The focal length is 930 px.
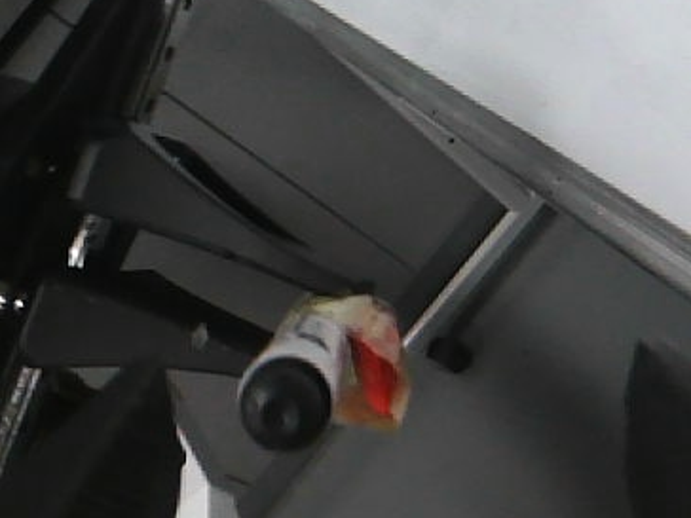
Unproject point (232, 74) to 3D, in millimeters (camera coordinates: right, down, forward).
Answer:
(-139, -226, 1135)

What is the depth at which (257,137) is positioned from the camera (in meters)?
1.190

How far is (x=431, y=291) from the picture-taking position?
1.428m

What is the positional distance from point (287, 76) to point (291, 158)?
0.373 feet

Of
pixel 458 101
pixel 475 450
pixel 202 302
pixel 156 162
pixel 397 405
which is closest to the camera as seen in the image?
pixel 397 405

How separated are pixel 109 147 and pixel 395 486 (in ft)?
4.165

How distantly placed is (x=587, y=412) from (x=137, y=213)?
1132 mm

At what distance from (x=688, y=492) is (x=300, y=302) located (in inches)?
5.10

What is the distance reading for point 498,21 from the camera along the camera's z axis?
0.350m

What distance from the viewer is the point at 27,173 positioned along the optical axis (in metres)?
0.226

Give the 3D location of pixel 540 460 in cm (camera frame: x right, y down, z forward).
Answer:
(26.6, 27.3, 129.0)

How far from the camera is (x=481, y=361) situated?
1.413 meters

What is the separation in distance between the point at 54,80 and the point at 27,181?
0.085 ft

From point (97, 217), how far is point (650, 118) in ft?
0.557

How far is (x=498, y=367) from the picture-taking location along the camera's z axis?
1.390m

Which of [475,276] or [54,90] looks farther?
[475,276]

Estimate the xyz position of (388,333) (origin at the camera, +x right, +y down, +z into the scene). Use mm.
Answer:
(9, 16, 203)

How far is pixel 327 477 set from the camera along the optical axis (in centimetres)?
151.8

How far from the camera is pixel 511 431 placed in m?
1.336

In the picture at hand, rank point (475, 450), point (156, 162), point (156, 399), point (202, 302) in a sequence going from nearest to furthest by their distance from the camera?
point (156, 399) < point (156, 162) < point (202, 302) < point (475, 450)

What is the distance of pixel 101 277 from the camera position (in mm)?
233

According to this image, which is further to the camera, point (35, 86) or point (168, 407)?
point (35, 86)
